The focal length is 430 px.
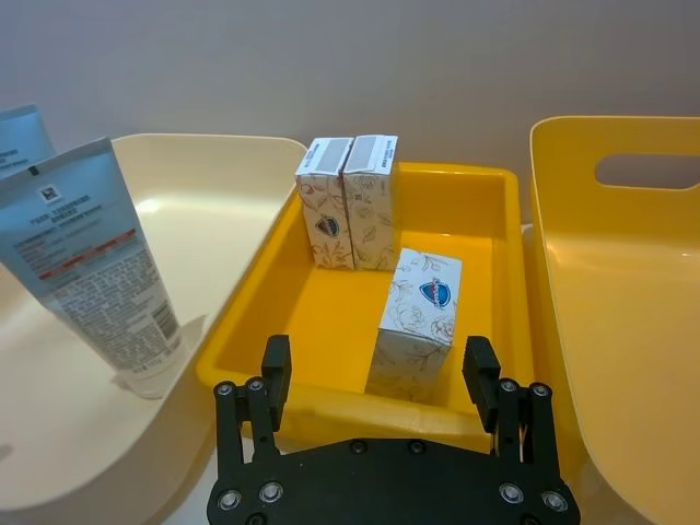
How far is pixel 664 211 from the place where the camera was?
1.174ft

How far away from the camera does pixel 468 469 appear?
0.11m

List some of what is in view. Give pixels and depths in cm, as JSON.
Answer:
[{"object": "yellow tray", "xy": [318, 328], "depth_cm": 34.1}, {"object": "small cartons", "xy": [420, 319], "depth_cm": 20.8}]

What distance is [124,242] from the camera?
0.808ft

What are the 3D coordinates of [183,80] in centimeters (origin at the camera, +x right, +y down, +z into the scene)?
(-16.4, -17.7, 41.4)

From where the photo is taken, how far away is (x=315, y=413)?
21.4 centimetres

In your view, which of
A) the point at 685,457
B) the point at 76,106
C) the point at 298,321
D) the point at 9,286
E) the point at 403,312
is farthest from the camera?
the point at 76,106

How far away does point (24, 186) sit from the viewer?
208 mm

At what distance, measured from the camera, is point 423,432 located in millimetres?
202

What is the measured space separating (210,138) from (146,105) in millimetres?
78

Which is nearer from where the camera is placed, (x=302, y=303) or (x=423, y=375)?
(x=423, y=375)

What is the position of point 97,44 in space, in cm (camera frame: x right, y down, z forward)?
(-24.5, -21.1, 41.0)

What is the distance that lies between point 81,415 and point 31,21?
0.38m

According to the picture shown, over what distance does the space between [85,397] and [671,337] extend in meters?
0.43

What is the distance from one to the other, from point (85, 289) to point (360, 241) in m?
0.20

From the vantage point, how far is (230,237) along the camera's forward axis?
17.35 inches

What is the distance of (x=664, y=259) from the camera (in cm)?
36.9

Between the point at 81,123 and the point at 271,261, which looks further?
the point at 81,123
